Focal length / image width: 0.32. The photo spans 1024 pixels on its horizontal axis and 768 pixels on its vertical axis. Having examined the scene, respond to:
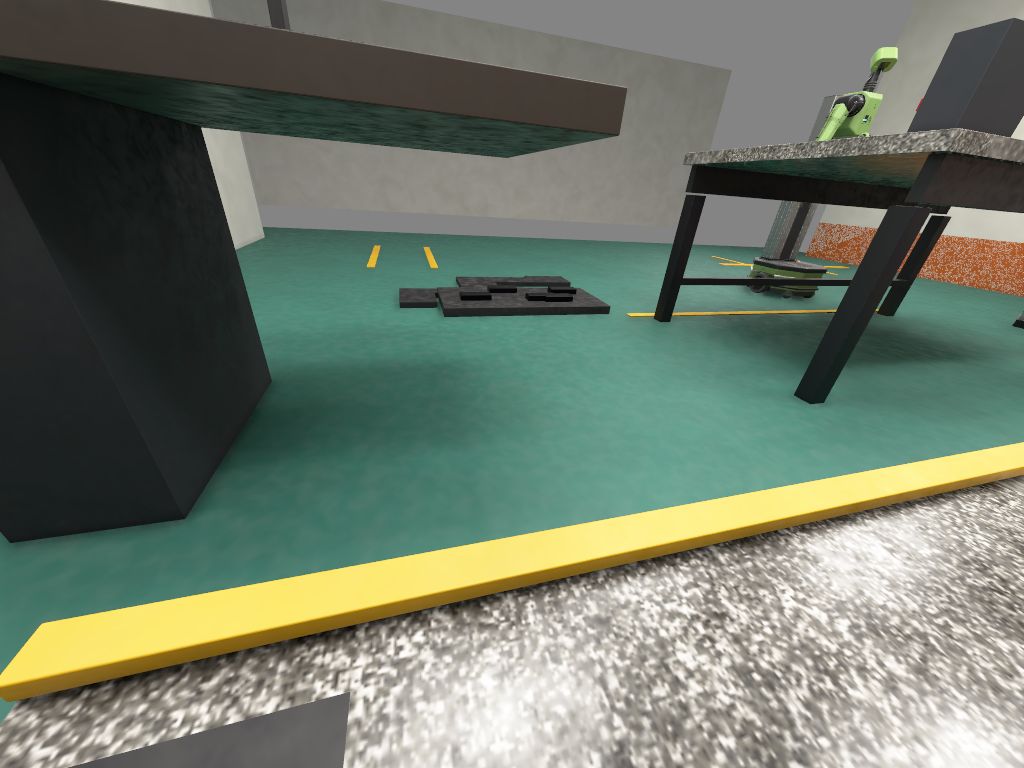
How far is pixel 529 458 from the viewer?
977 mm

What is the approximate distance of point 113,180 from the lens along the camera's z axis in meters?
0.612

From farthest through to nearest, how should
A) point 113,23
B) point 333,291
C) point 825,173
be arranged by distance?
point 333,291, point 825,173, point 113,23

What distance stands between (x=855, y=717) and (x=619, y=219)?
34.533 feet

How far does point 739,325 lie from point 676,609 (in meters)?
2.315

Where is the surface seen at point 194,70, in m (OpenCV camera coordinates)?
(-0.363, -0.358, 0.413)

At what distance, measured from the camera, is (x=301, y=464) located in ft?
2.947

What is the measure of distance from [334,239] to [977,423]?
490.3cm

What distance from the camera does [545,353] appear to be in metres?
1.616

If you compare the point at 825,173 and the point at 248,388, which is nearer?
the point at 248,388

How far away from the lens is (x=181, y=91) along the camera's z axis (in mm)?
481

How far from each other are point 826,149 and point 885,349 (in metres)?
1.396

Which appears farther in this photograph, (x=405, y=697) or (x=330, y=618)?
(x=330, y=618)

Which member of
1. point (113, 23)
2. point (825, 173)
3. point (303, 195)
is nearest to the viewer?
point (113, 23)

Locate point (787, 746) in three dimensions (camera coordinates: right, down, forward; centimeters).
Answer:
(18.5, 24.4, 24.4)

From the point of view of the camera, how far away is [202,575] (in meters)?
0.639

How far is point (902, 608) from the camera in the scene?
1.101 feet

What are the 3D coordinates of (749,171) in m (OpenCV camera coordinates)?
(1.231, -1.102, 1.877)

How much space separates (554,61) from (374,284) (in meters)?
8.016

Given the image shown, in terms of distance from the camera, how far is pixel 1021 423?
134.3 centimetres

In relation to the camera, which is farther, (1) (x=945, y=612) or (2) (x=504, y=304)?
(2) (x=504, y=304)

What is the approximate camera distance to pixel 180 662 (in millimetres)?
255

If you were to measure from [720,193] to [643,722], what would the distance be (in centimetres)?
228.2
